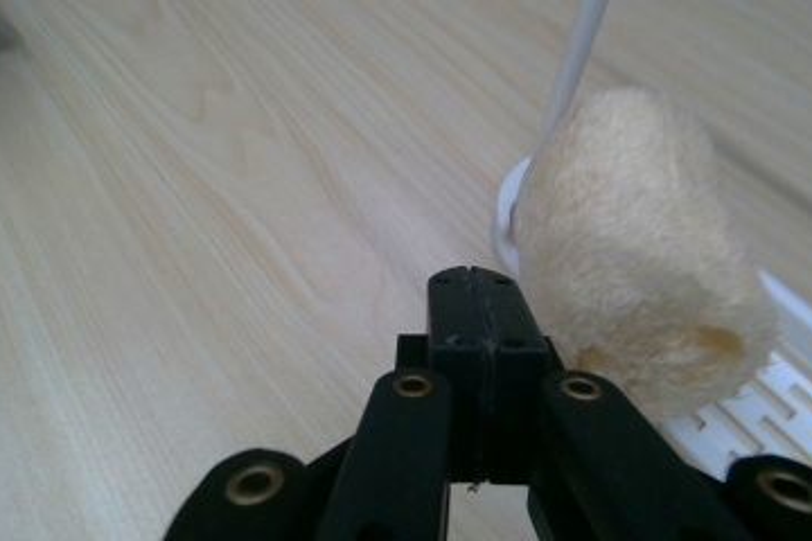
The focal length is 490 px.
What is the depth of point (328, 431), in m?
0.16
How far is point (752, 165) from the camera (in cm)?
21.6
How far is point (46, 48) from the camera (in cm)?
25.3
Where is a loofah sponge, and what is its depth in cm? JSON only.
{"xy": [646, 296], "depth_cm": 11.5}
